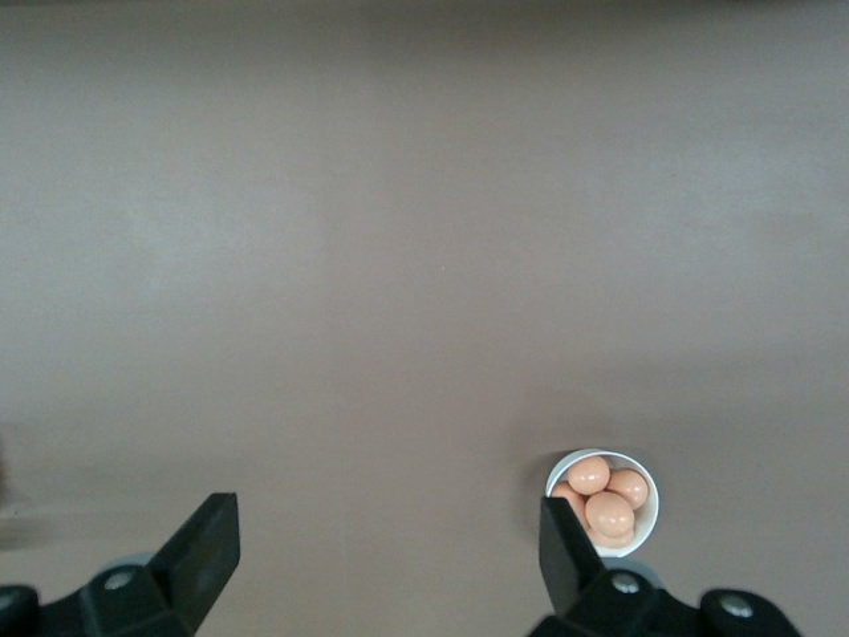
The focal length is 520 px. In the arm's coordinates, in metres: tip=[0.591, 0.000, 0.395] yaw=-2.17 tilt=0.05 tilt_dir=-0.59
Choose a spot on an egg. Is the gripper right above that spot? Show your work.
Egg: at (588, 477)
Where the gripper would land: (414, 352)
Error right in the picture ~ 0.177 m
Error up in the picture ~ -0.125 m
Picture right, in the arm's axes = (cos(yaw), sin(yaw)) = (cos(-2.17), sin(-2.17)) = (-0.564, -0.826)
Picture up, in the arm's axes = (-sin(yaw), cos(yaw)) = (0.826, -0.564)
Move = error right * picture right + error up * picture up = 0.177 * (-0.564, -0.826) + (-0.125) * (0.826, -0.564) = (-0.203, -0.076) m
Goal = tip + move = (0.591, 0.000) + (-0.203, -0.076) = (0.388, -0.076) m
Length of the move = sqrt((-0.203)**2 + (-0.076)**2) = 0.217 m
Lined up (within 0.02 m)? 0.217 >= 0.02, so no
